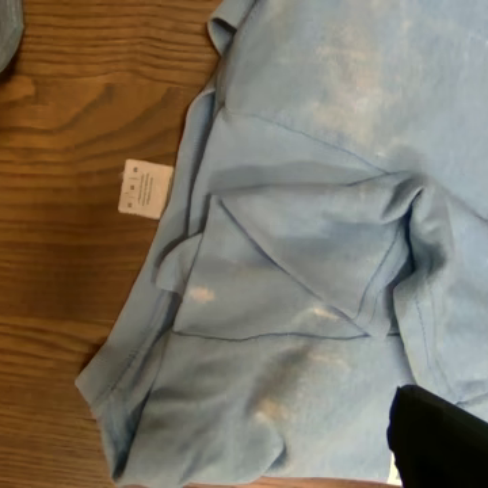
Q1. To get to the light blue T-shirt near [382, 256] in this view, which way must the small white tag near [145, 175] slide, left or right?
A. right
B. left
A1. A

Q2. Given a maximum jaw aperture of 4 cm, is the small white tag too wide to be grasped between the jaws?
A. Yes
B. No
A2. B

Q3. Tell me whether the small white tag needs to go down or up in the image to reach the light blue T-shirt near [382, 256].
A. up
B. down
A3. B

